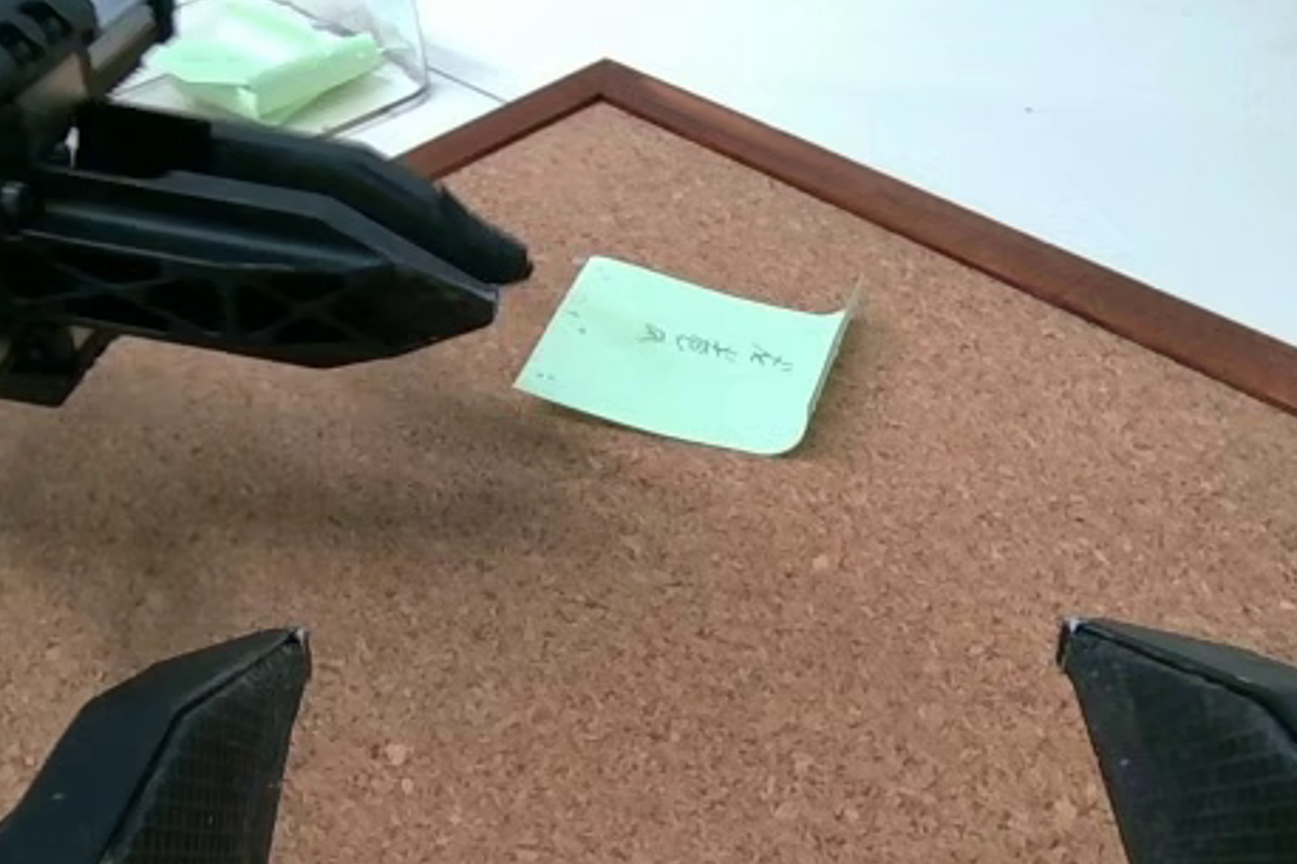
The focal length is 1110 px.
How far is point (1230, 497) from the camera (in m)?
0.210
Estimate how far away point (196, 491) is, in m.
0.242
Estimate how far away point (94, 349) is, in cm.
19.9
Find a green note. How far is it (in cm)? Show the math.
Pixel: (649, 349)
Opposite edges: (542, 338), (825, 374)
Span in pixels = sqrt((825 - 542)^2 + (374 - 338)^2) = 285 px
Actual span: about 6.7 cm
Depth = focal length * actual span / span in pixels = 1110 * 6.7 / 285 = 26.1 cm
